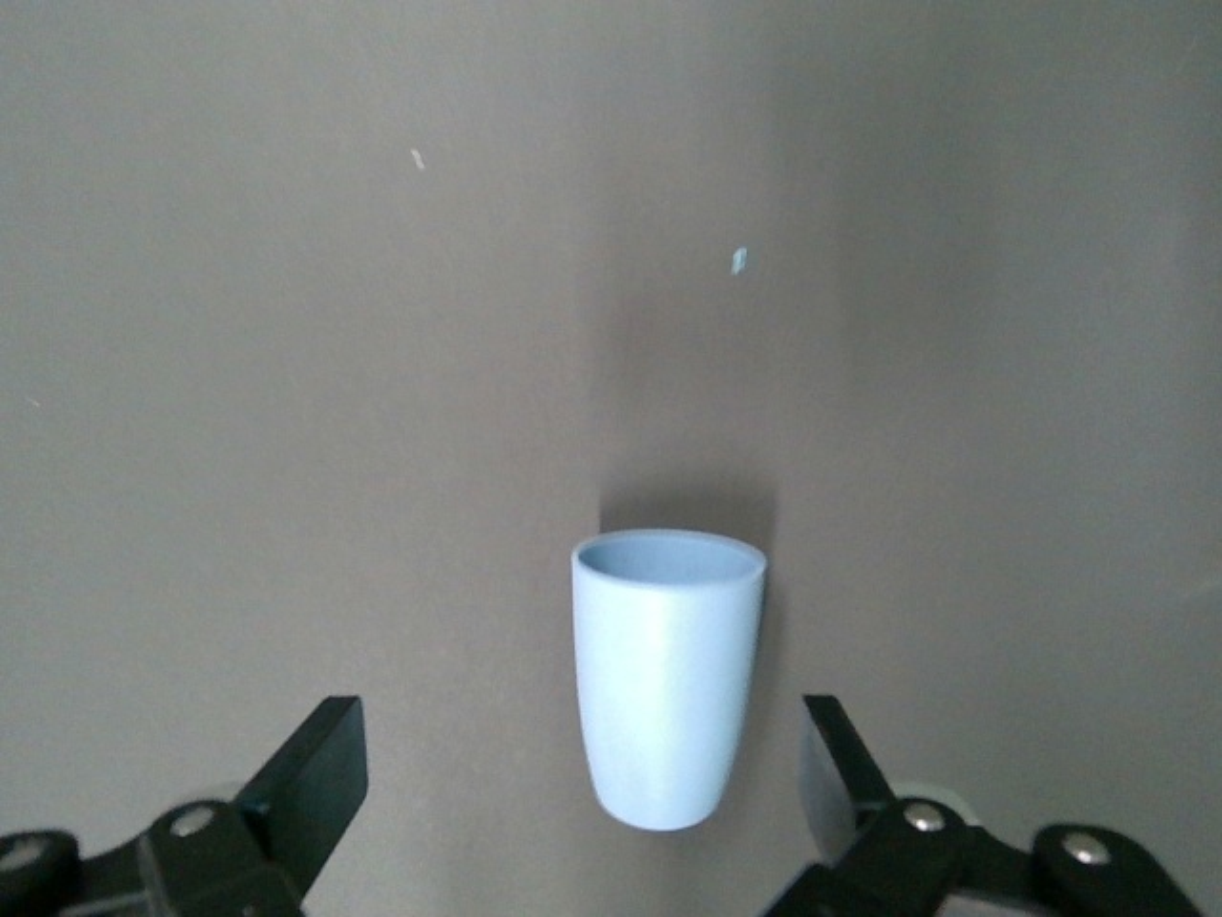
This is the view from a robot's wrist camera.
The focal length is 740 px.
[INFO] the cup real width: 7 cm.
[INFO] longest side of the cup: 12 cm.
